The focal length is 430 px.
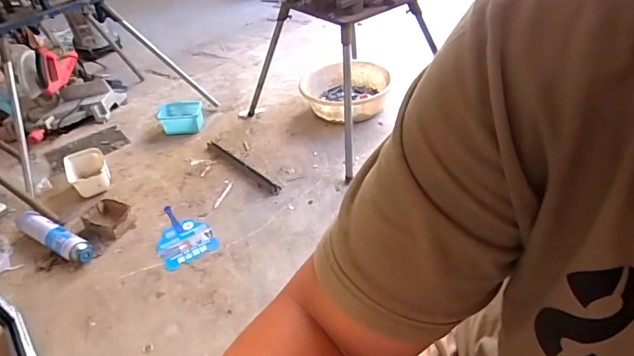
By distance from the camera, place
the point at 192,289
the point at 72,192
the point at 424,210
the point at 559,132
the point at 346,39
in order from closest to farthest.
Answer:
the point at 559,132 → the point at 424,210 → the point at 192,289 → the point at 346,39 → the point at 72,192

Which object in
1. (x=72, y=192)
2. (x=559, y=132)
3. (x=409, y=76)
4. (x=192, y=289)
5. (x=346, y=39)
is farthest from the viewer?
(x=409, y=76)

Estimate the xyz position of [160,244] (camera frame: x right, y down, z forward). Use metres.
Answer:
(-0.466, 0.196, 1.284)

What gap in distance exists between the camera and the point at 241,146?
167.6 cm

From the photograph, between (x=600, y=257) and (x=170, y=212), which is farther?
(x=170, y=212)

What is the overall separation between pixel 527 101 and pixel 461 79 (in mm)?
38

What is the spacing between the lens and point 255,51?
2.405m

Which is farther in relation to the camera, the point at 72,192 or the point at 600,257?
the point at 72,192

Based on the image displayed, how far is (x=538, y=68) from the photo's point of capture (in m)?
0.199

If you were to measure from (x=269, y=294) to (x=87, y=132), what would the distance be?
1220mm

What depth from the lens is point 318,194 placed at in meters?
1.412

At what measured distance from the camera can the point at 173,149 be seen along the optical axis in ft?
5.509

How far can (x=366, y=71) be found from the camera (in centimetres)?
188.0

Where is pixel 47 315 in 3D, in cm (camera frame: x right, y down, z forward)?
(-70.0, 35.8, 112.4)

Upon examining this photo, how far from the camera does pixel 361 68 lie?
1.884 m

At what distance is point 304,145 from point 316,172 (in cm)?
18.1

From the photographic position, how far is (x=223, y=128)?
1.780 m

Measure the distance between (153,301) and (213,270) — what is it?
168 millimetres

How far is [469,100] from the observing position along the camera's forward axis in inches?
8.67

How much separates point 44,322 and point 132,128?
915 mm

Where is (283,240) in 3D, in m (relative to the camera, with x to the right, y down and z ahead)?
(-0.098, 0.180, 1.253)

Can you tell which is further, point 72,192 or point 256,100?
point 256,100

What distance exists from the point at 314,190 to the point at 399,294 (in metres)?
1.175
